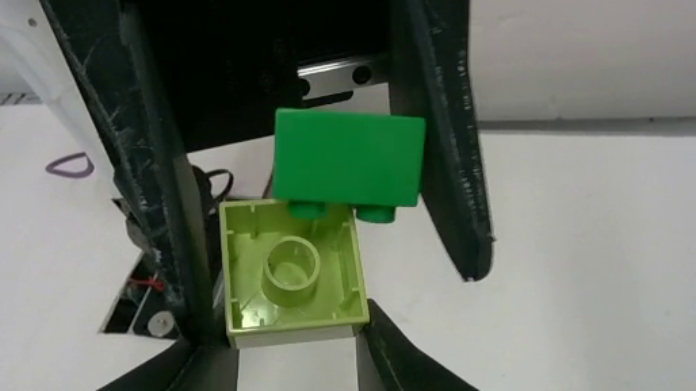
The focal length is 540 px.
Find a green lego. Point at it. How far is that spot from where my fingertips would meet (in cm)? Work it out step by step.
Where the fingertips would meet: pixel (299, 312), depth ≈ 14.9 cm
Green lego: pixel (356, 158), depth ≈ 11.8 cm
Forward = object depth - fingertip depth = 11.8 - 14.9 = -3.1 cm
Right of the fingertips ≈ 1.4 cm
Down from the fingertips ≈ -3.8 cm
Straight-line distance = sqrt(forward^2 + right^2 + down^2) = sqrt((-3.1)^2 + 1.4^2 + (-3.8)^2) = 5.1 cm
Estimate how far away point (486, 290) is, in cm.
53.4
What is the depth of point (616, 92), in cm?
69.9
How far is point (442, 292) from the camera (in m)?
0.54
